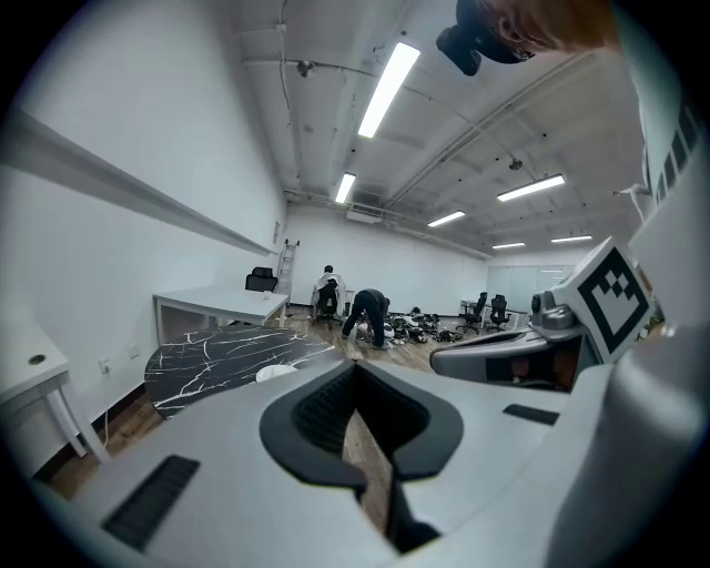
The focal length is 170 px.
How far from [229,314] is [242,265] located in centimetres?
188.4

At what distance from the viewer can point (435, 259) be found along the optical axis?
5.44 metres

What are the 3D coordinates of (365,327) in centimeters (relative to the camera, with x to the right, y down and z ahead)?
(23.0, 89.0, 308.0)

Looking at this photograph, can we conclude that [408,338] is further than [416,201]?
No

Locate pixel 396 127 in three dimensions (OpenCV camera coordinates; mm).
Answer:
(663, -2358, 1987)

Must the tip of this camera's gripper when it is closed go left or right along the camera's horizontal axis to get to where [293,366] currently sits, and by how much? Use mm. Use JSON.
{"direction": "left", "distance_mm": 238}

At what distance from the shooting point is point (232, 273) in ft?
7.24

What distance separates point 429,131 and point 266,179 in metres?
2.87

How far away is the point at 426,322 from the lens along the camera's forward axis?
4152mm

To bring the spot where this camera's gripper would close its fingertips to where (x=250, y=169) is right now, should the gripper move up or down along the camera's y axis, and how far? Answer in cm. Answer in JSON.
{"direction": "up", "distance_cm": 164.0}

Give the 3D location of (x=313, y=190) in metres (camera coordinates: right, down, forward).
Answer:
(-1.057, -2.404, 4.071)

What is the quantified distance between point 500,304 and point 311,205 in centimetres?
629.9

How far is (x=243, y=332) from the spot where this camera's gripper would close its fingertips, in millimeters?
930

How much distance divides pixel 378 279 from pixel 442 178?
320.3cm

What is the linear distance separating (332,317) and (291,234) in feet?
8.82

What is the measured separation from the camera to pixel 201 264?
1.44 meters

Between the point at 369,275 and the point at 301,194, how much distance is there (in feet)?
9.77

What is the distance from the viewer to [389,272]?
16.849ft

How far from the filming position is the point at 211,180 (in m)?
1.19

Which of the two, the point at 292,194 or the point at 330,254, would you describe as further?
the point at 330,254

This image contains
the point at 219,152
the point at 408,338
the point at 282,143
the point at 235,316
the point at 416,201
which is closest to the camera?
the point at 235,316

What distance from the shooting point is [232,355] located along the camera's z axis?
0.55 metres

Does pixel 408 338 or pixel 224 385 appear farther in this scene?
pixel 408 338

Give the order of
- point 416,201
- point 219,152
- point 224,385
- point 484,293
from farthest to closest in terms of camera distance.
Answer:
point 416,201 → point 484,293 → point 219,152 → point 224,385

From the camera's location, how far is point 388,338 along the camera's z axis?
9.488ft

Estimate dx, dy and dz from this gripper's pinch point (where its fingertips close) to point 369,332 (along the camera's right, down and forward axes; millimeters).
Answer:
(295, 888, 2852)

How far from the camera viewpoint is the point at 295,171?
2.84 m
